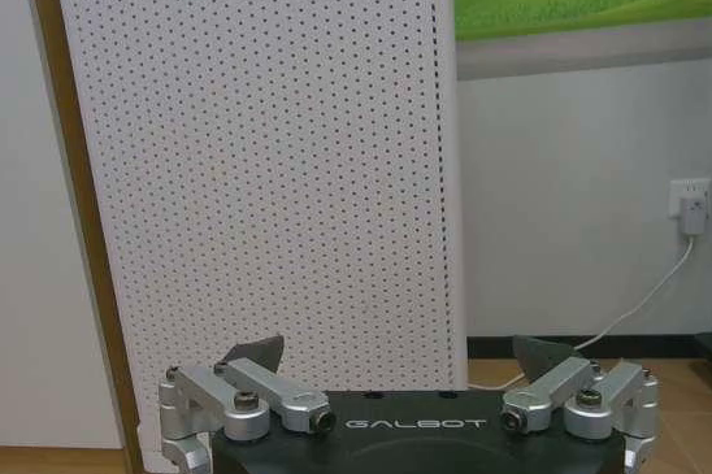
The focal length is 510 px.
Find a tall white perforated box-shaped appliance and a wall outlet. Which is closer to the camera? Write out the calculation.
Tall white perforated box-shaped appliance: pixel (263, 56), depth ≈ 68.4 cm
Wall outlet: pixel (681, 188), depth ≈ 113.6 cm
Compare the depths: 68.4 < 113.6
Closer: tall white perforated box-shaped appliance
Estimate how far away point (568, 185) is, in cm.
117.7
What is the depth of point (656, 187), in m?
1.15
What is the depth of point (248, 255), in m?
0.76
